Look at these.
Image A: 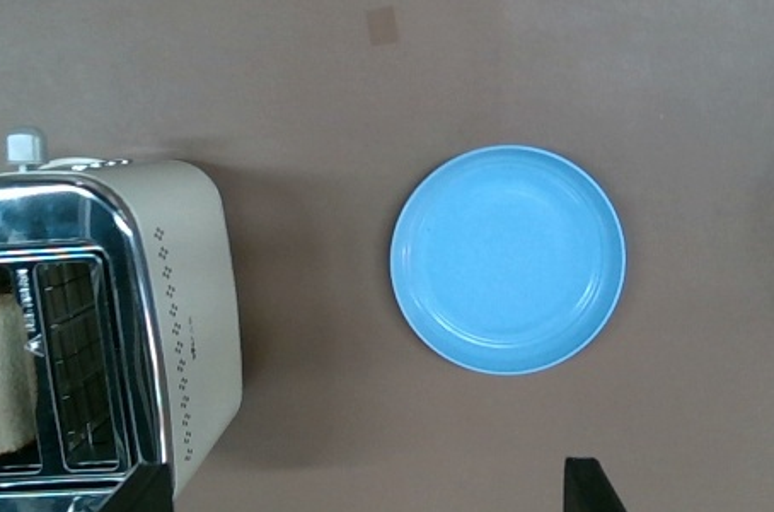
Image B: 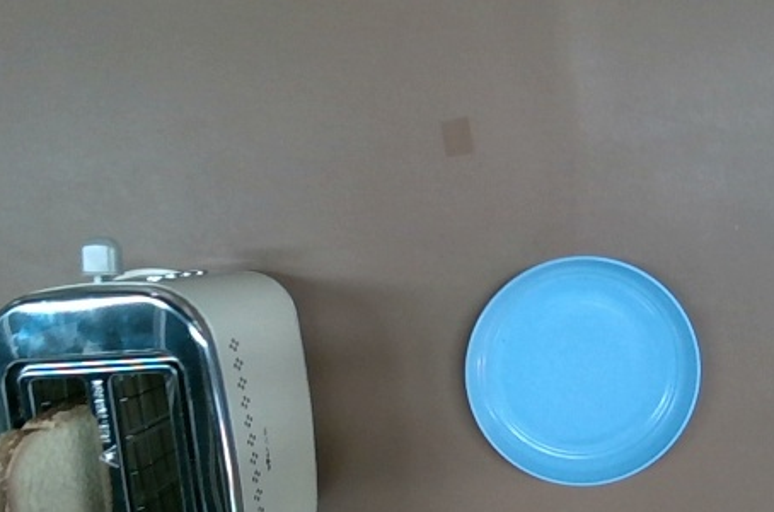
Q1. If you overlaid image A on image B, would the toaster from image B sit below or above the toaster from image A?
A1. below

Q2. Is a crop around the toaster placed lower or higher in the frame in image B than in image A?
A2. lower

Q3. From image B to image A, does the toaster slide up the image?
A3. yes

